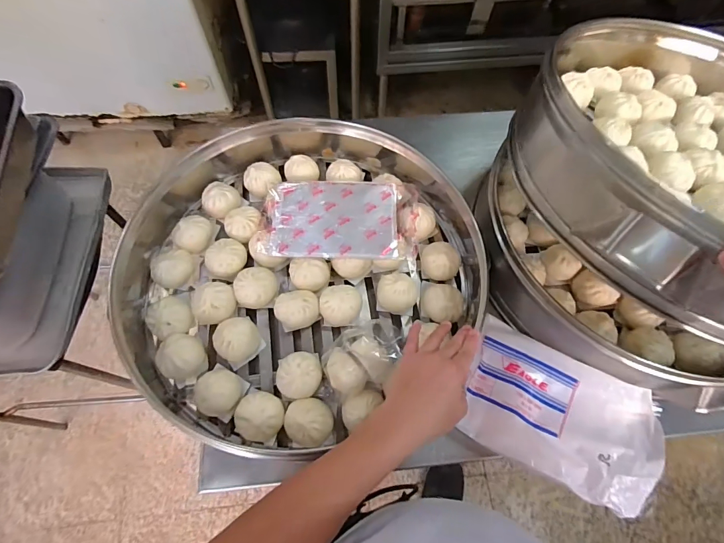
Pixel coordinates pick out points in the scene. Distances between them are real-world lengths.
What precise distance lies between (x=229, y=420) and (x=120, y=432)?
1229 millimetres

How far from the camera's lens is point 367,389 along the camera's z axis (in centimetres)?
55.7

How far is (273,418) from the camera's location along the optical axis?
0.541 meters

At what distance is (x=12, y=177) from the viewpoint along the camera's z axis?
555 millimetres

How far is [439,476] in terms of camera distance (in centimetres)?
136.2

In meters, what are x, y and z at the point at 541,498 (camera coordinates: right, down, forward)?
(0.624, 0.789, 1.342)

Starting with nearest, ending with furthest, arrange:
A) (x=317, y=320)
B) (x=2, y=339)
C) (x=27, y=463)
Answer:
(x=317, y=320)
(x=2, y=339)
(x=27, y=463)

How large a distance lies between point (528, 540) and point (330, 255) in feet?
1.443

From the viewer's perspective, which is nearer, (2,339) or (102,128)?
(2,339)

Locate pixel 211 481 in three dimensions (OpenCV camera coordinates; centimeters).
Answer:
(-21.8, 30.4, 56.1)

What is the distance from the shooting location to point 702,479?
4.527ft

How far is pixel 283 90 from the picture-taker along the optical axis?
80.17 inches

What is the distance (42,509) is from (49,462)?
15.6 cm

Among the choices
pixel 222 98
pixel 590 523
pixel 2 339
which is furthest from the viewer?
pixel 222 98

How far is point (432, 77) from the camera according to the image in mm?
2097

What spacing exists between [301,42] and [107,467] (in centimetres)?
179.9

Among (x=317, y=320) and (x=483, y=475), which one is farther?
(x=483, y=475)

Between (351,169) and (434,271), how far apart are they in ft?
0.817

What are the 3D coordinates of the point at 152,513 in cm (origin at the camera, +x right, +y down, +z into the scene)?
(-72.5, 83.5, 133.3)

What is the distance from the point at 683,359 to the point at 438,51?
1.421 metres

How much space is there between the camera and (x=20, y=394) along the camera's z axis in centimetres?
152.8

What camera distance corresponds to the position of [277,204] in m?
0.665
